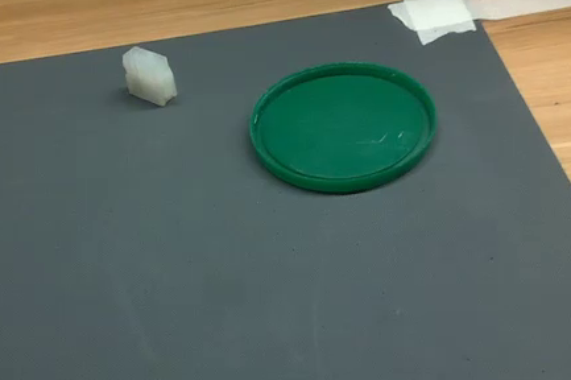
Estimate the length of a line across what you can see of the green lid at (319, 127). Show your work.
Physical size ≈ 8.7 cm
Opposite edges: (249, 127), (437, 127)
Size in pixels = 437 − 249 = 188 px
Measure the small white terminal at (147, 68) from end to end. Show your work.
Physical size ≈ 2.9 cm
Opposite edges: (143, 47), (154, 103)
Size in pixels = √((154 − 143)² + (103 − 47)²) = 57 px
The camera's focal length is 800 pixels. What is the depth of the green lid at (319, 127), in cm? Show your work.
Depth = focal length × physical size / size in pixels = 800 × 8.7 / 188 = 37.0 cm
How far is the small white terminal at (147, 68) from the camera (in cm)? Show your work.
Depth = focal length × physical size / size in pixels = 800 × 2.9 / 57 = 40.7 cm
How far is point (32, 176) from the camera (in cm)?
39.0
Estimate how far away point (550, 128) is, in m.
0.37
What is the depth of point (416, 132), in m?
0.37
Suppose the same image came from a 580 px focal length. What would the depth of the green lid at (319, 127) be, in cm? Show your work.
Depth = focal length × physical size / size in pixels = 580 × 8.7 / 188 = 26.8 cm
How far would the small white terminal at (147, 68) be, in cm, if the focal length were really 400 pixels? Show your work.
Depth = focal length × physical size / size in pixels = 400 × 2.9 / 57 = 20.4 cm
